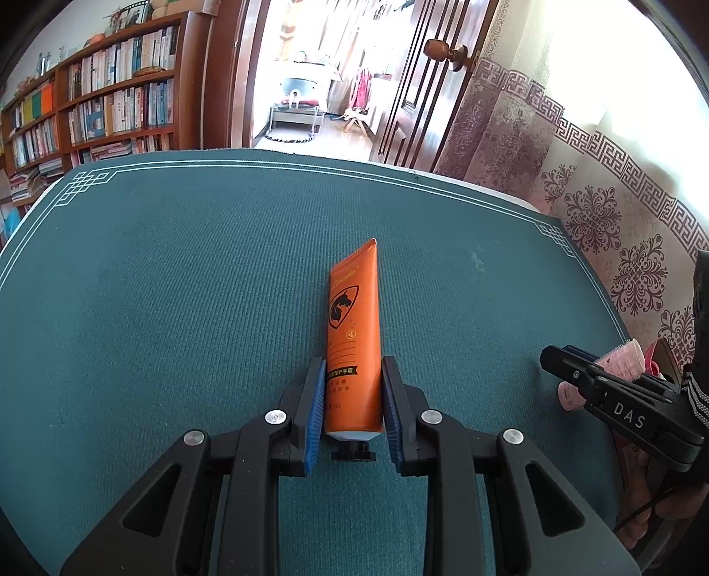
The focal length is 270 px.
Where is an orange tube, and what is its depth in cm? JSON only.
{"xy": [353, 387], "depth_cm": 10.4}
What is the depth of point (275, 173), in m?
0.237
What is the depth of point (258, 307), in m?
0.144
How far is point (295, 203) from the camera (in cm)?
21.1
